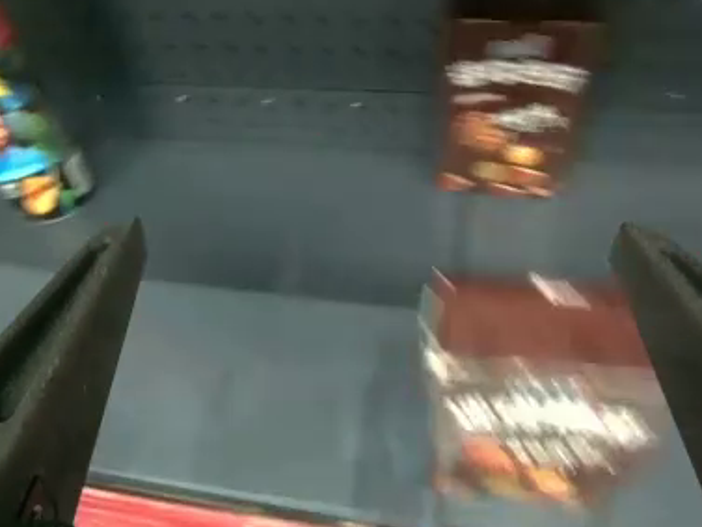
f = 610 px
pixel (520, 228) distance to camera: 0.455 m
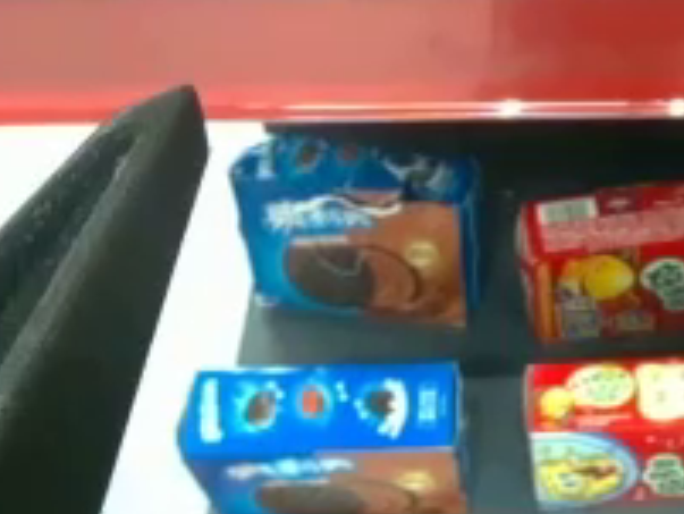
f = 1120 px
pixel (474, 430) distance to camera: 0.621 m
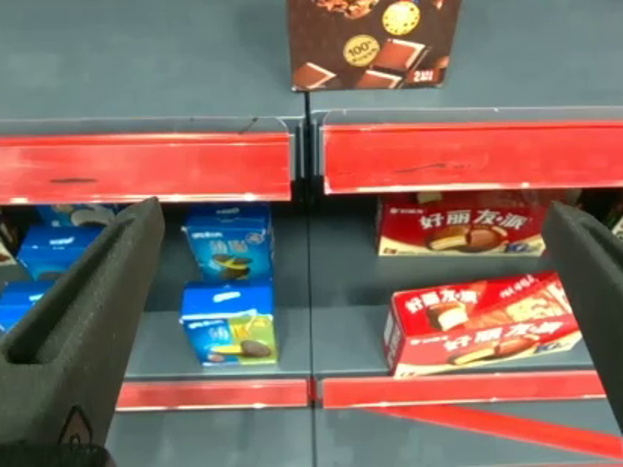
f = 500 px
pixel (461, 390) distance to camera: 0.620 m
